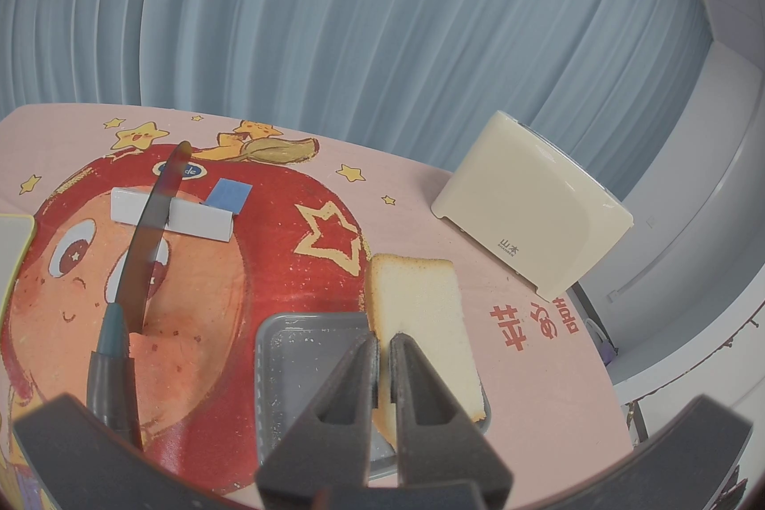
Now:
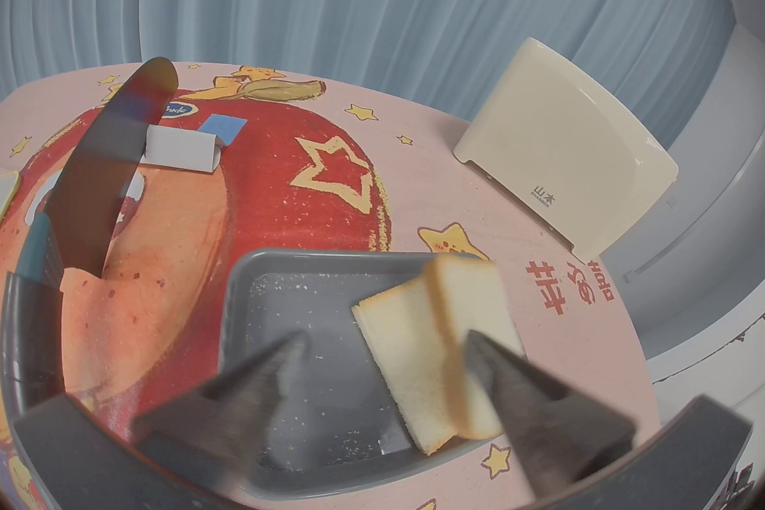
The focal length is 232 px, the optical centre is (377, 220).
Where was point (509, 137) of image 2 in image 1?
[478, 198]
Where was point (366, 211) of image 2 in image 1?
[356, 273]
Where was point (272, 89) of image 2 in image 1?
[271, 149]
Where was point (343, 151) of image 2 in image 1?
[335, 217]
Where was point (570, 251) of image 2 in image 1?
[535, 292]
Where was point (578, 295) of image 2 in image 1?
[539, 331]
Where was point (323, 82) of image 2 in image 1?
[316, 140]
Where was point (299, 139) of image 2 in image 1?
[298, 206]
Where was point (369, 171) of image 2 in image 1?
[358, 235]
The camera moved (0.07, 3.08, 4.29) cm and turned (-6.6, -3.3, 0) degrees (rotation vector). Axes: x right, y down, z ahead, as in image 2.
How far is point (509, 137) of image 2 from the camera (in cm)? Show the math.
In image 1: (478, 198)
Lens distortion: too large to triangulate
Estimated depth ≈ 22.1 cm
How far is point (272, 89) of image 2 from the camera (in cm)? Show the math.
In image 1: (271, 149)
Lens distortion: too large to triangulate
Estimated depth ≈ 25.1 cm
